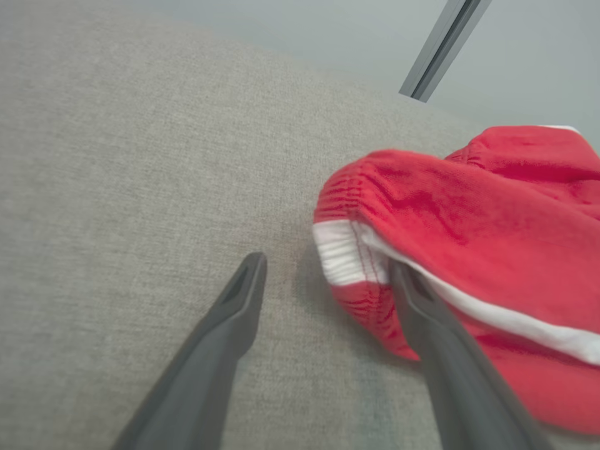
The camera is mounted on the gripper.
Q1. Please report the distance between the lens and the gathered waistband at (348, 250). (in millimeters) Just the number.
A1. 95

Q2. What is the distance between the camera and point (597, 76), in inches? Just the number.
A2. 21.3

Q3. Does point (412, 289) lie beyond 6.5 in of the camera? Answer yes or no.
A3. no

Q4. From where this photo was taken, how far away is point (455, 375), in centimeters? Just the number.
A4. 5.9

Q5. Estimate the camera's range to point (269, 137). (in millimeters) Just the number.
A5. 182

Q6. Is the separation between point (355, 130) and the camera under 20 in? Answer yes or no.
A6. yes

